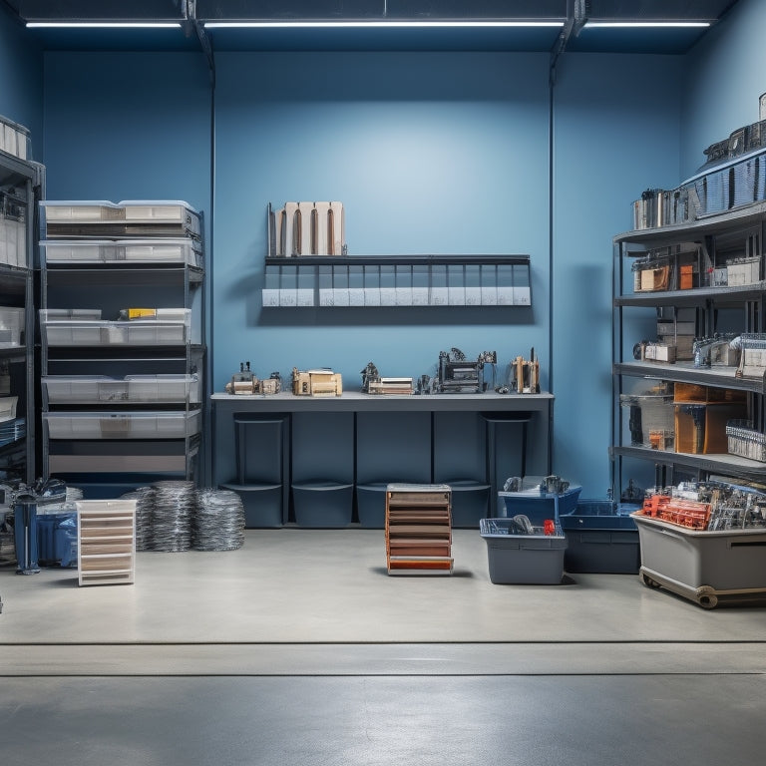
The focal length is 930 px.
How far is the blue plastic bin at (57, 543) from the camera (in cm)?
600.0
